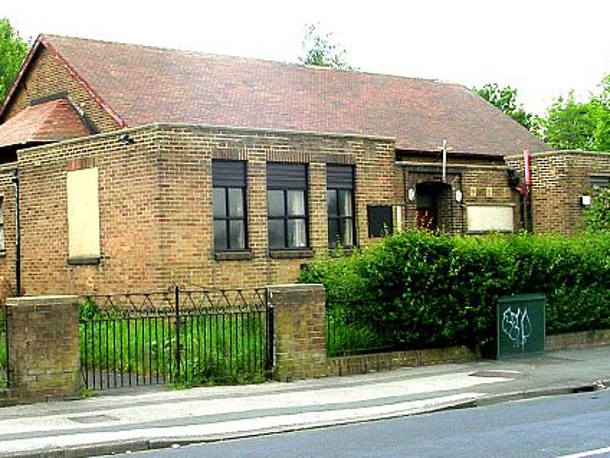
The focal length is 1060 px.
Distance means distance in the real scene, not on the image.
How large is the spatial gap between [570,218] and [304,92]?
944cm

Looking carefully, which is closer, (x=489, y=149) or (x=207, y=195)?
(x=207, y=195)

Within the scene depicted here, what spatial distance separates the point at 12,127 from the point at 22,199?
544cm

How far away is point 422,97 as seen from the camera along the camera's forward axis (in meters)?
39.6

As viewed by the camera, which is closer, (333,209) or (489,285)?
(489,285)

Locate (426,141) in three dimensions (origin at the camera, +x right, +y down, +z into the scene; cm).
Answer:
(387, -277, 3393)

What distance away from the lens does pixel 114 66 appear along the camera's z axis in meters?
31.3

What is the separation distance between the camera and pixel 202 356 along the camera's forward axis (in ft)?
56.9

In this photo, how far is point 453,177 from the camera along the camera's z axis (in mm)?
30732

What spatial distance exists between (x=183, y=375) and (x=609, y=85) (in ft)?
174

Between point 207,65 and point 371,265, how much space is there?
1624 cm

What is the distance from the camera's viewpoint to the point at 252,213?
24.1 metres

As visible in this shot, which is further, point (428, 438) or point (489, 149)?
point (489, 149)

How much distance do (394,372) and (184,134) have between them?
24.3 feet

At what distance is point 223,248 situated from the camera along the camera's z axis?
77.8 ft

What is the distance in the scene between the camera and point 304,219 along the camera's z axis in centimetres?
2551

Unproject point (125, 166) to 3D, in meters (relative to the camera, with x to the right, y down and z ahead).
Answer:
(-3.96, -1.38, 23.25)

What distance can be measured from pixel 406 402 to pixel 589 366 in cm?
552

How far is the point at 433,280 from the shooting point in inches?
765

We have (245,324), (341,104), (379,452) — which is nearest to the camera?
(379,452)

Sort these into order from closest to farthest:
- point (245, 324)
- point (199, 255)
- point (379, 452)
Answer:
point (379, 452) < point (245, 324) < point (199, 255)

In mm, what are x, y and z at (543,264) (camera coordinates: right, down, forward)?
(4828, 715, 21726)

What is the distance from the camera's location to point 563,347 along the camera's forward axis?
73.5 ft
